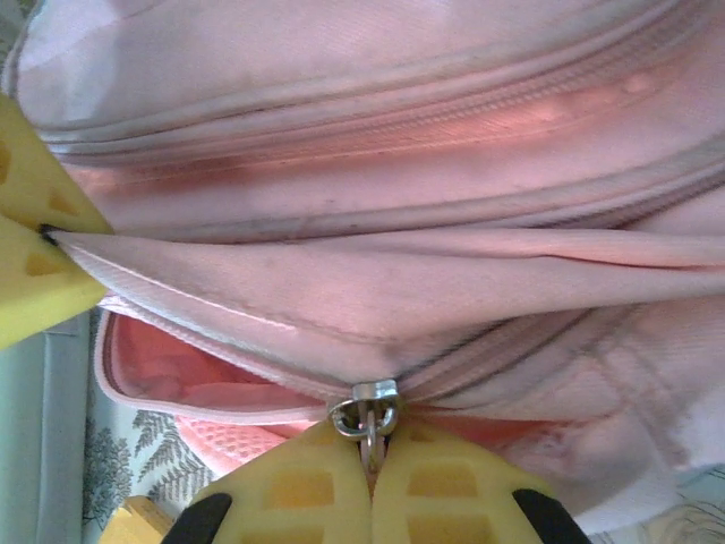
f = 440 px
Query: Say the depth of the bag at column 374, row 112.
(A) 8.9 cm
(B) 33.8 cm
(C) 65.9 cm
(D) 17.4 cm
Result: A
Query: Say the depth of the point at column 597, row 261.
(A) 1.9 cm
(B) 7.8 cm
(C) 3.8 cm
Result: B
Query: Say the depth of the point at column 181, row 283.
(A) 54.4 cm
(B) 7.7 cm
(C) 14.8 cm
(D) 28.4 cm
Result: B
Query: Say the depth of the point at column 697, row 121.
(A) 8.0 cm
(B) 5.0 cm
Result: A
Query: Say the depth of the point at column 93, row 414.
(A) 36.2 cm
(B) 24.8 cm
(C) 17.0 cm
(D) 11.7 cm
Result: B
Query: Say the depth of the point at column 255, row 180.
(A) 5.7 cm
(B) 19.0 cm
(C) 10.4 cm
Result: C
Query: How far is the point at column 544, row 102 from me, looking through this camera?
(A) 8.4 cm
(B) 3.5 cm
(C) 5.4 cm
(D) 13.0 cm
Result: A
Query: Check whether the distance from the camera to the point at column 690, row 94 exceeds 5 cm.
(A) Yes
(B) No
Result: A
